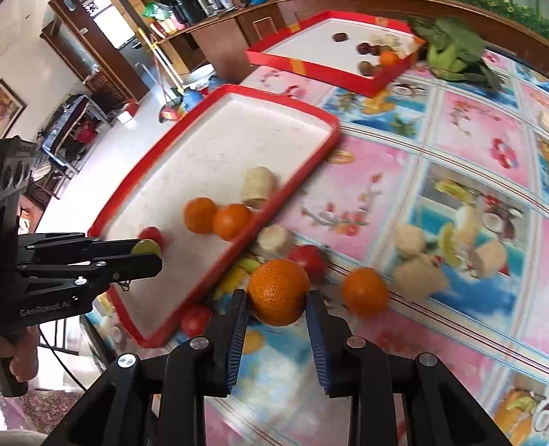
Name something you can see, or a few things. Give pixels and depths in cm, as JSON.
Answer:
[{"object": "red fruit", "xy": [309, 258], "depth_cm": 17.8}]

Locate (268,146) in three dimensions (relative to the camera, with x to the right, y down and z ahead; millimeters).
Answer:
(-7, -89, 273)

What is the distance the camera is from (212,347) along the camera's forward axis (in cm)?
7.5

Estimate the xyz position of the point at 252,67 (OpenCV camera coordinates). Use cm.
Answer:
(-13.8, -99.0, 132.4)

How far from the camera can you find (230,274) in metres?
0.22

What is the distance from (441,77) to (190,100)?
159.9 cm

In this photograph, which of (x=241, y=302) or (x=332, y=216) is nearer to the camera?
(x=241, y=302)

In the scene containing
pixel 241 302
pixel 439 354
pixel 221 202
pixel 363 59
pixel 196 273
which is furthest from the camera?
pixel 363 59

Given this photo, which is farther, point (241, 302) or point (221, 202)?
point (221, 202)

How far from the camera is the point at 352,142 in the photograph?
0.808 ft

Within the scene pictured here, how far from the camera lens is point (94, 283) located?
0.11 meters

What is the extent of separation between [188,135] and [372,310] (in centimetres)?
32.0

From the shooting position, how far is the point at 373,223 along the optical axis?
199mm

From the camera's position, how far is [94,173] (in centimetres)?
228.8

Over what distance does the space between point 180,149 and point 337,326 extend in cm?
31.8

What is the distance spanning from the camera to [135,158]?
1.96 meters

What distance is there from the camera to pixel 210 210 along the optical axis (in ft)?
0.74

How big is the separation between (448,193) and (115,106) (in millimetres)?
4453
